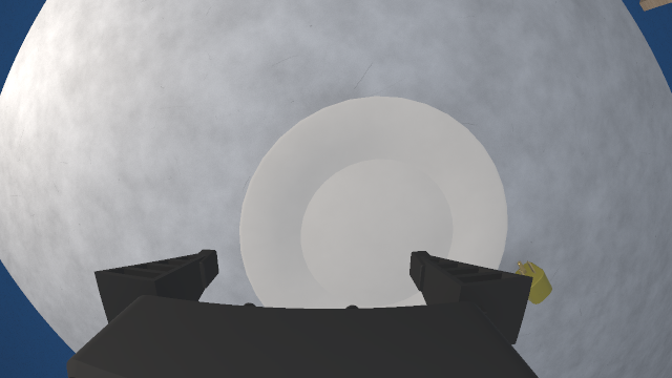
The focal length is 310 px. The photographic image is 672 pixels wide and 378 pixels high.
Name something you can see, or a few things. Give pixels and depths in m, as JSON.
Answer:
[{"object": "plate", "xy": [368, 206], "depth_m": 0.282}, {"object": "charger", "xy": [539, 281], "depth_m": 0.265}]

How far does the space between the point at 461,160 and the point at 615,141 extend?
0.256m

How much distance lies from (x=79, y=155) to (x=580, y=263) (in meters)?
0.639

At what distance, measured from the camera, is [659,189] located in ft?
0.970

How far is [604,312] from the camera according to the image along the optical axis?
0.323 m

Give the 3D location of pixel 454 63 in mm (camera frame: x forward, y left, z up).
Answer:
(267, -115, 122)

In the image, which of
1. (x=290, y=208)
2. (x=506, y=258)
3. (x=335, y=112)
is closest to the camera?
(x=335, y=112)

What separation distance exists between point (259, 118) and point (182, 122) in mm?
81

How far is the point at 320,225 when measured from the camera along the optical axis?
0.284 m

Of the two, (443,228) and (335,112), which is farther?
(443,228)

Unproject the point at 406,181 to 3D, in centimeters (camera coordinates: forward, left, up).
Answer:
(28.0, -6.6, 0.7)

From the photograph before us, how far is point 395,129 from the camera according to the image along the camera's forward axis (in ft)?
0.865

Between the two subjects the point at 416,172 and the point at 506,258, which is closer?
the point at 416,172

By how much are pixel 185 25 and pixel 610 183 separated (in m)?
0.540

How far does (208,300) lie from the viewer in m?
0.299

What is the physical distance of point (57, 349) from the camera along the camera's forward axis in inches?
43.22

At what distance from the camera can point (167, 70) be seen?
261 millimetres

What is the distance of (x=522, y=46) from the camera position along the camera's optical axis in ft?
0.867
